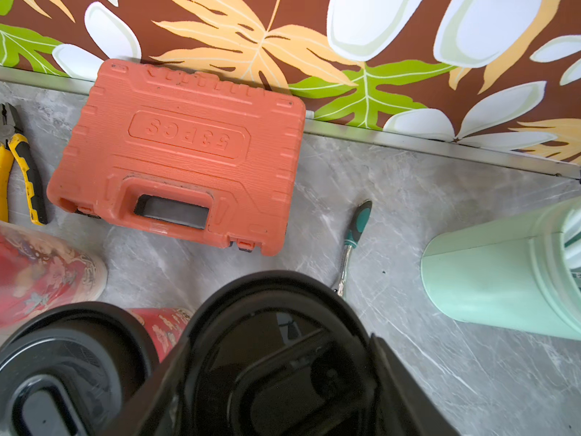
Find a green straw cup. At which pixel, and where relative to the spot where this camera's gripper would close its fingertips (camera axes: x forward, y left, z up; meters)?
[510, 272], offset (0.125, -0.189, 0.008)

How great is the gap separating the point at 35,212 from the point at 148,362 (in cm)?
29.4

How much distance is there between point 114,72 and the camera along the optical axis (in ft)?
0.928

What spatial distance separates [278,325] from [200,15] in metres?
0.310

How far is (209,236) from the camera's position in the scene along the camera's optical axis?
0.255 m

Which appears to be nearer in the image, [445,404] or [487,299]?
[487,299]

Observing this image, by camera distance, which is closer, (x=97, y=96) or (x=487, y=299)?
(x=487, y=299)

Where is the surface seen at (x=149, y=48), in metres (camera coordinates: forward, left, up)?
(0.300, 0.184, 0.205)

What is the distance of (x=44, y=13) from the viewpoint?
0.268 meters

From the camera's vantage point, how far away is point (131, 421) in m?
0.063

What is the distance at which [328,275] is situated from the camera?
31.7cm

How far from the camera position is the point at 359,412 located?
3.26 inches

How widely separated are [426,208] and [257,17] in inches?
12.10

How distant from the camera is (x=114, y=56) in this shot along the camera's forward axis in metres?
0.315

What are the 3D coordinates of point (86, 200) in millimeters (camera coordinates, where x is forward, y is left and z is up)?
(243, 220, 18)

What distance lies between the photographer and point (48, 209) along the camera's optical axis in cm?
28.7

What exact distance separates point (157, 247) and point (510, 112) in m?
0.485

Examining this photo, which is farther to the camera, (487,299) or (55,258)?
(487,299)
